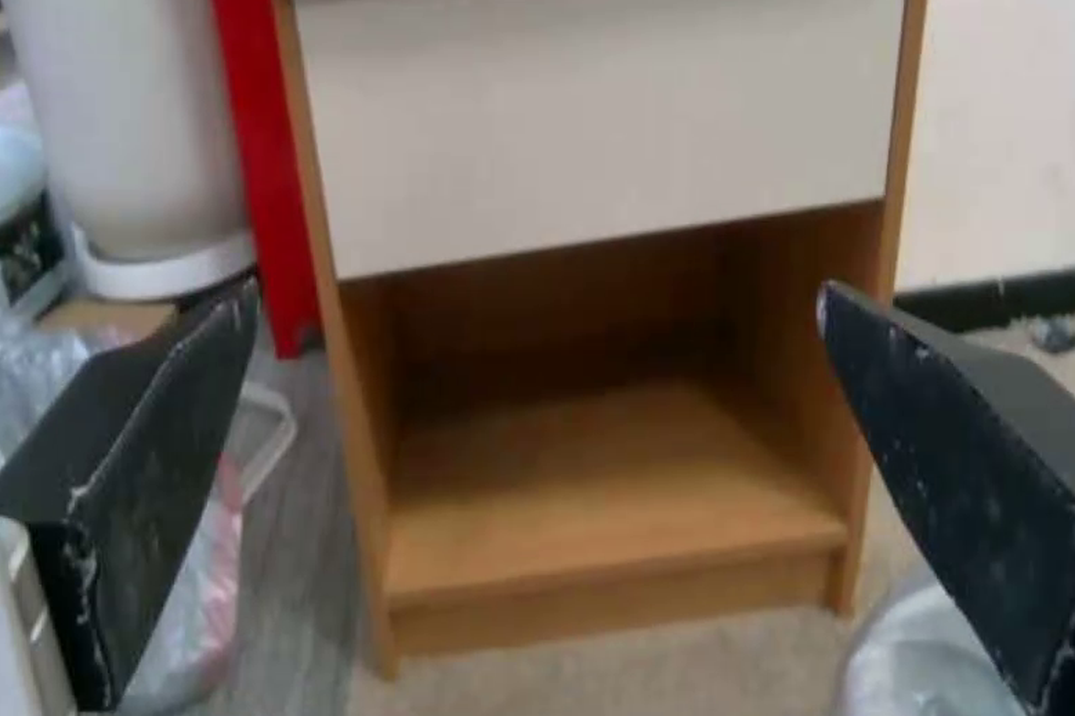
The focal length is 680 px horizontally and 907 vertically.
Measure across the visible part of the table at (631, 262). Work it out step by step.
Actual span ≈ 39.2 cm
Opposite edges: (322, 309), (901, 222)
Span in pixels = √((901 - 322)² + (309 - 222)²) = 585 px
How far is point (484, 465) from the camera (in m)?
0.642
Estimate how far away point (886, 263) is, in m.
0.456
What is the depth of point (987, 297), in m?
0.849
